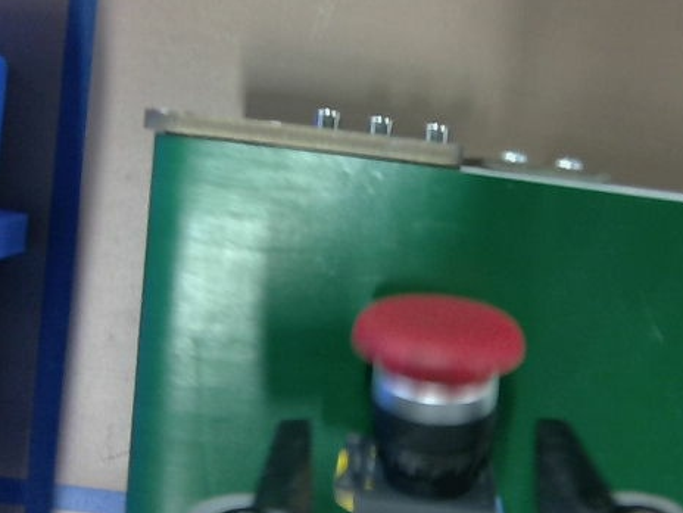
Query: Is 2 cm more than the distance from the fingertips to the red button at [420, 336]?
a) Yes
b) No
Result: b)
